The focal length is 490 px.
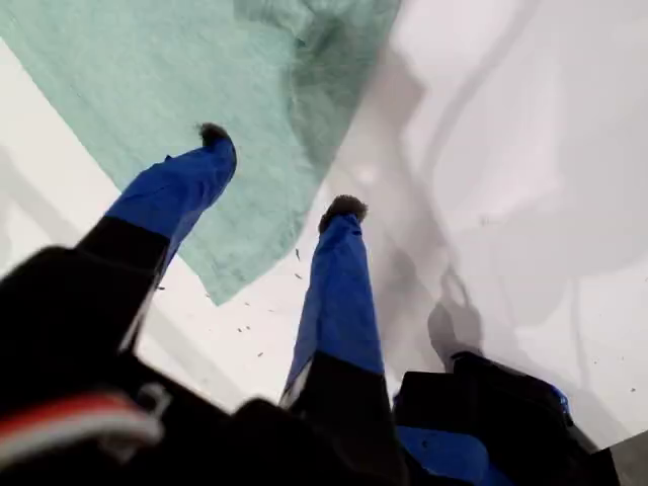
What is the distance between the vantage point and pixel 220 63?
0.295m

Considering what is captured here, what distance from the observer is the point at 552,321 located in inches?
10.72

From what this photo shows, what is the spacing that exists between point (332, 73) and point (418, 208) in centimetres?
9.3

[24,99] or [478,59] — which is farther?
[24,99]

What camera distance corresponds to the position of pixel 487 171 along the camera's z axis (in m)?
0.266

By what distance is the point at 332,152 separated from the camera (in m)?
0.302

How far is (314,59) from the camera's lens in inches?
10.90

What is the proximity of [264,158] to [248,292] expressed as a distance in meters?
0.106

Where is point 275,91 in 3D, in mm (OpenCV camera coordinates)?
(-27, -89, 293)

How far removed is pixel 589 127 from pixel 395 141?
100mm

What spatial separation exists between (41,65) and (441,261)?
0.973 ft

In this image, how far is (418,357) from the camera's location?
34.4 centimetres

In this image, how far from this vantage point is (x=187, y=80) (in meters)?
0.307

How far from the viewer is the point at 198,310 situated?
392 mm

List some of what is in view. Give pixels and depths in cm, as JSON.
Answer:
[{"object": "tshirt", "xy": [133, 82], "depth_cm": 32.0}]

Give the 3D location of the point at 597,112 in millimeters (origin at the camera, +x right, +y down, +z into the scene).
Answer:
(120, -57, 218)

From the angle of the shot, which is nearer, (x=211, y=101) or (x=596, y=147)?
(x=596, y=147)
